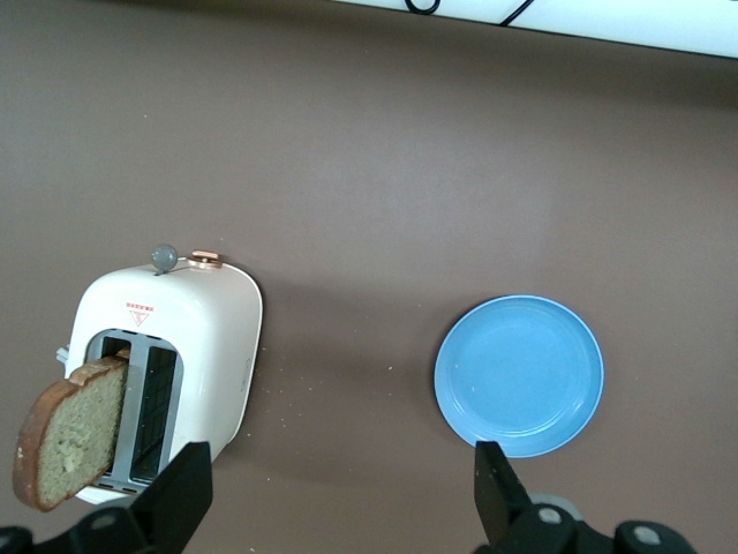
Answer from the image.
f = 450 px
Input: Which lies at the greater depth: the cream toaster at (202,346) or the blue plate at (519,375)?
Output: the blue plate
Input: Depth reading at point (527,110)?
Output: 517 mm
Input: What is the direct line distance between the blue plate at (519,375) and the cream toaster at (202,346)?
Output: 366 mm
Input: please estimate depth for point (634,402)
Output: 549 mm
